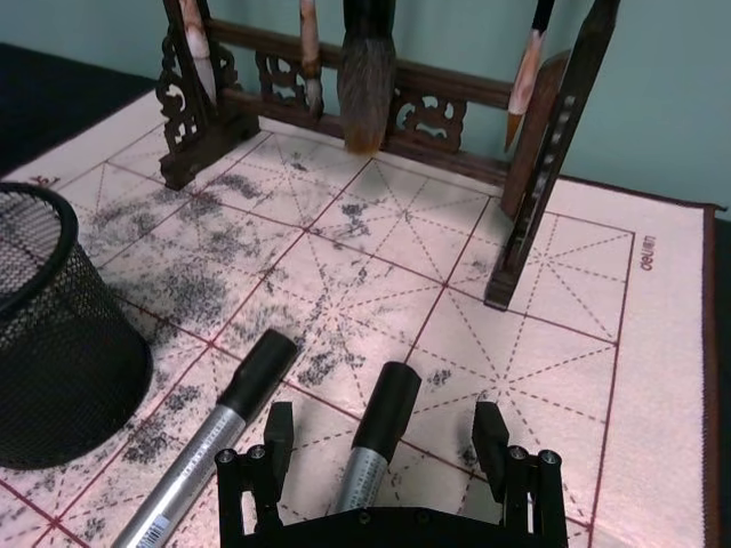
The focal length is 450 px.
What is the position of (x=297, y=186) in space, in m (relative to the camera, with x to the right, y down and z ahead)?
(-0.049, -0.066, 0.336)

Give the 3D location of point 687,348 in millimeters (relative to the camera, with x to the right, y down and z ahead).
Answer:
(171, 39, 235)

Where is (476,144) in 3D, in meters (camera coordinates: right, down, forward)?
(0.092, -0.105, 0.361)

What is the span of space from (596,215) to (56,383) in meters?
0.325

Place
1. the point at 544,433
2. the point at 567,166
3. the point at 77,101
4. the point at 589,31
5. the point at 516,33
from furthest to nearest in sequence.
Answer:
the point at 77,101, the point at 567,166, the point at 516,33, the point at 544,433, the point at 589,31

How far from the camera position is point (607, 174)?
336mm

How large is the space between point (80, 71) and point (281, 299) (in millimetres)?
407

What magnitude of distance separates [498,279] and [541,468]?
0.434 ft

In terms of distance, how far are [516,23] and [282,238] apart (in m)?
0.213

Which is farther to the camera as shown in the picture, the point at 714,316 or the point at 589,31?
the point at 714,316

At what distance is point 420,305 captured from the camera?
26.0 centimetres

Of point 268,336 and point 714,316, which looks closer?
point 268,336

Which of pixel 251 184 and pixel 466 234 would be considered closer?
pixel 466 234

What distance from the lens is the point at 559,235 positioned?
30.0 cm

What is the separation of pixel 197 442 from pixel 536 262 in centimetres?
21.8

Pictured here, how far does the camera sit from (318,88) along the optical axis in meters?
0.267

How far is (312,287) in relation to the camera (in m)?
0.269

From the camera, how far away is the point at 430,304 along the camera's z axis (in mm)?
260

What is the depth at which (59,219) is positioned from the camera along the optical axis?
0.566 ft

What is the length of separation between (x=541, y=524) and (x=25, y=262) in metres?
0.240

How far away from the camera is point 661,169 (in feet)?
1.041

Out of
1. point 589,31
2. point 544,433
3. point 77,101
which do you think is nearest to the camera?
point 589,31

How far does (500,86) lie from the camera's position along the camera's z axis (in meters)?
0.222
